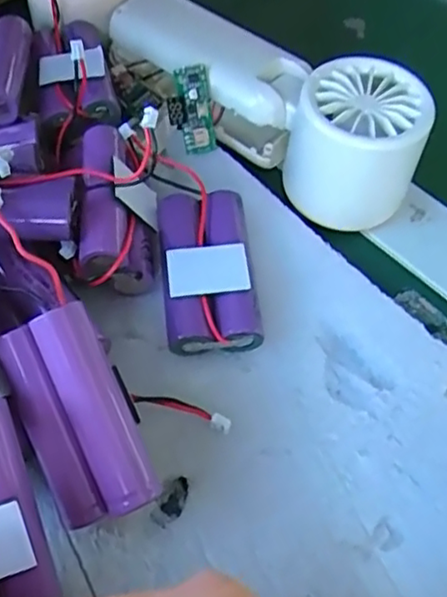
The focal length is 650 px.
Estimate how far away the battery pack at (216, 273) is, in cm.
26.1
